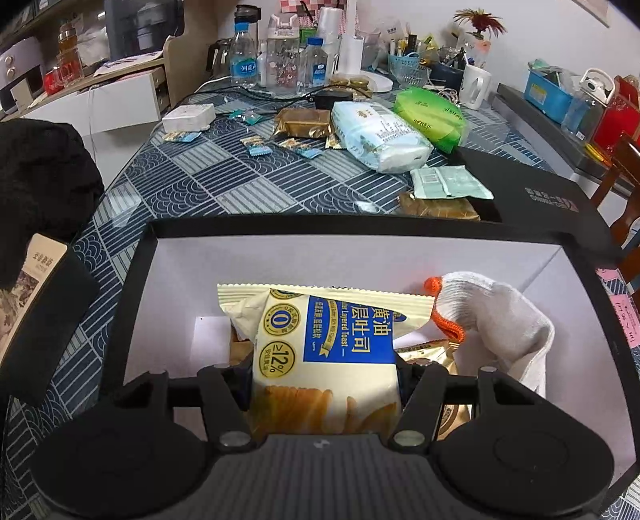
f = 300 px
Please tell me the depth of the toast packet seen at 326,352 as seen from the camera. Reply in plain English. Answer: Somewhere near 10.2 centimetres.
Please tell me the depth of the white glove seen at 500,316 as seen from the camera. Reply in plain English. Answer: Somewhere near 17.8 centimetres.
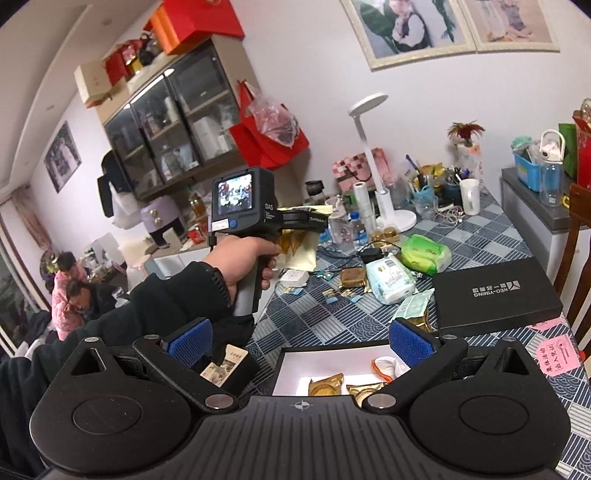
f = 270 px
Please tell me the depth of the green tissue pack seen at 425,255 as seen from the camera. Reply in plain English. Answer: Somewhere near 70.9 centimetres.
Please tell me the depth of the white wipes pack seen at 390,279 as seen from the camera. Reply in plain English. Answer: Somewhere near 71.6 centimetres.
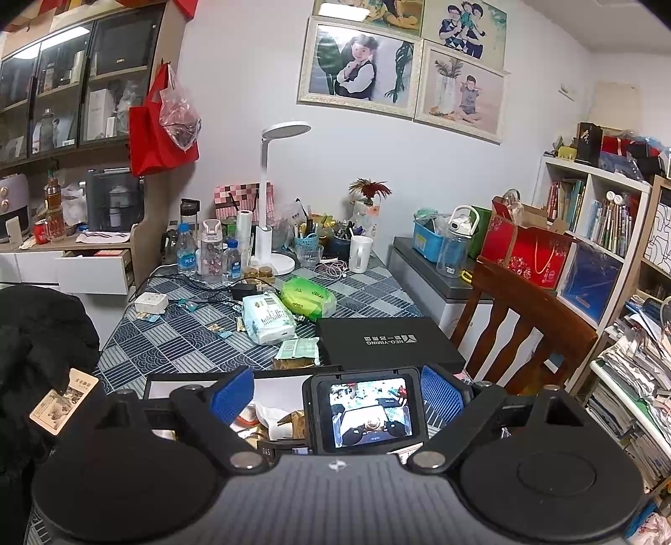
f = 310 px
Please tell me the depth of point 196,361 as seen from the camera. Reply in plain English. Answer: Somewhere near 60.8 centimetres.
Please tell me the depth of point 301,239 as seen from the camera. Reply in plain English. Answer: Somewhere near 114.5 centimetres.
